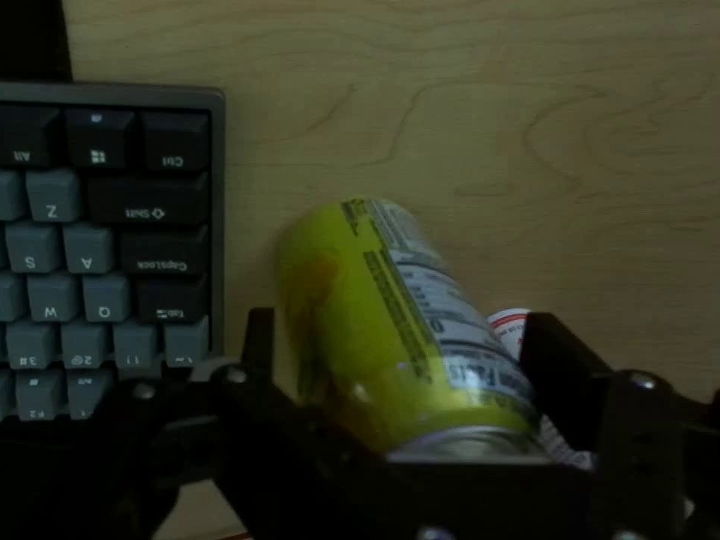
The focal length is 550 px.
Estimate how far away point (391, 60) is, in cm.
20.4
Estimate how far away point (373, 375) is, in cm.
15.1
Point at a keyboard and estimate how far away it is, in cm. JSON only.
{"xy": [49, 247], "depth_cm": 19.6}
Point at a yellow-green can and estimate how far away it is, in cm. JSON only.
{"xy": [394, 315], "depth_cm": 16.2}
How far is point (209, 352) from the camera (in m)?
0.228
